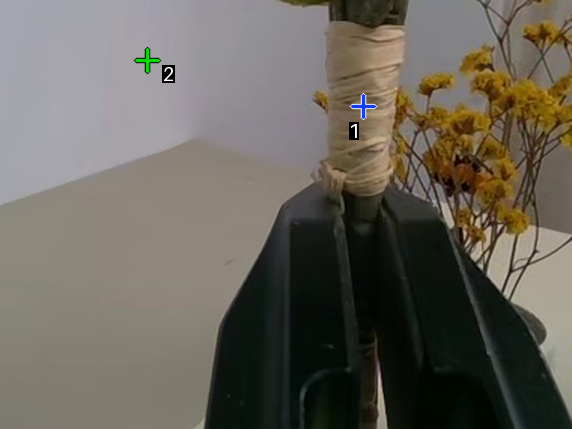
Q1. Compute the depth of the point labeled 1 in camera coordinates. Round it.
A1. roughly 9 centimeters

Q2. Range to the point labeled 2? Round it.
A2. roughly 82 centimeters

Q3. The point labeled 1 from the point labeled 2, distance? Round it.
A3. roughly 79 centimeters

